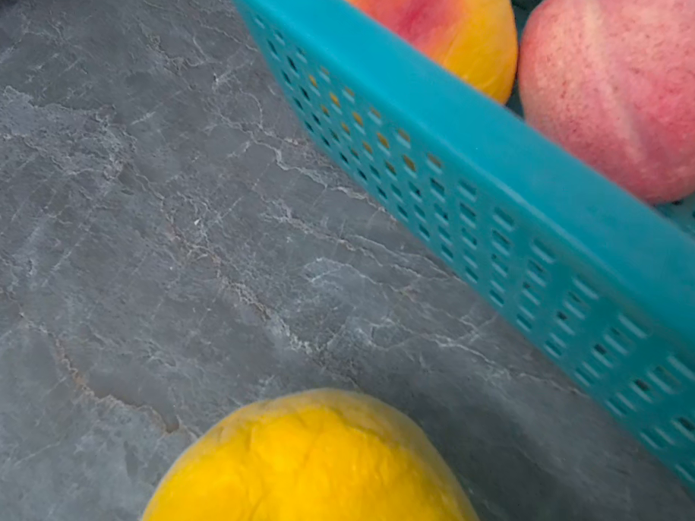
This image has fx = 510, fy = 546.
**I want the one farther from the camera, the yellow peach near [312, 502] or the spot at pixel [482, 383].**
The spot at pixel [482, 383]

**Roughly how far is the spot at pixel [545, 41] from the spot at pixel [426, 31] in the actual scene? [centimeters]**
4.2 centimeters

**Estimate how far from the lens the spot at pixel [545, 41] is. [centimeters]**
16.8 centimeters

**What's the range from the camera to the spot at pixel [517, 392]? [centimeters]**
16.8 centimeters

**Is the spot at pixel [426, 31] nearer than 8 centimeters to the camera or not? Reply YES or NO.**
NO

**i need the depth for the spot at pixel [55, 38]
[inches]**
10.9 inches

